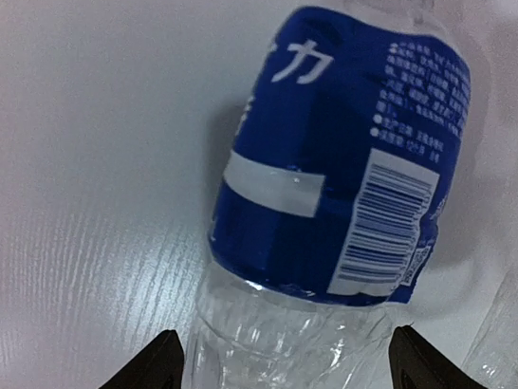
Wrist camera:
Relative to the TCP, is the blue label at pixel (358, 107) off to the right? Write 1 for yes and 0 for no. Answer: 1
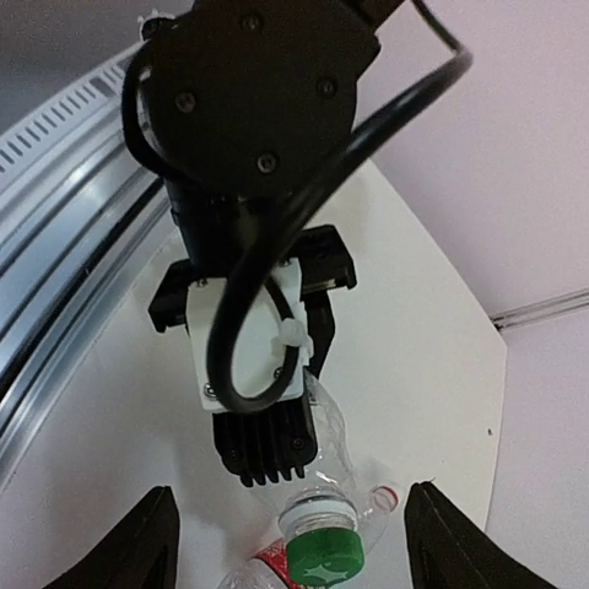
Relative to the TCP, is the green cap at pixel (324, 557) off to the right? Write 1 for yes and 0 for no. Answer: 1
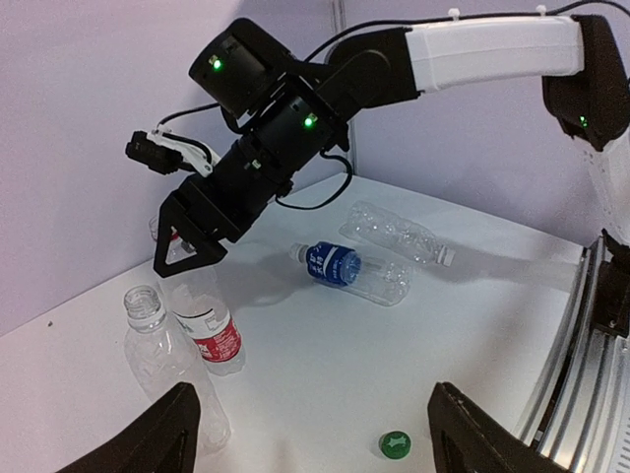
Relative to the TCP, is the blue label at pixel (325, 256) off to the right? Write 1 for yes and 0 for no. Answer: 1
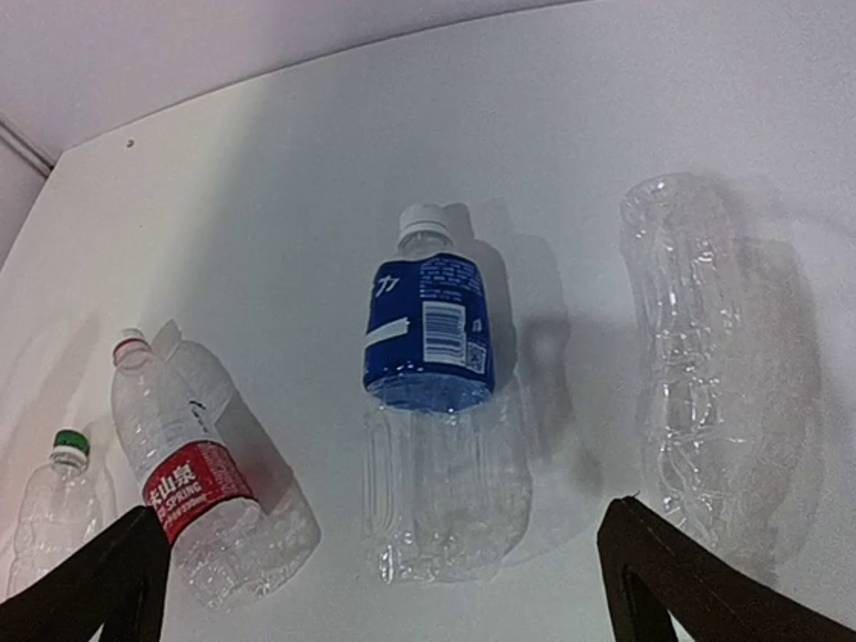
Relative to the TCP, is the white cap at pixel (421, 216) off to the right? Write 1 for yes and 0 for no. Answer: 1
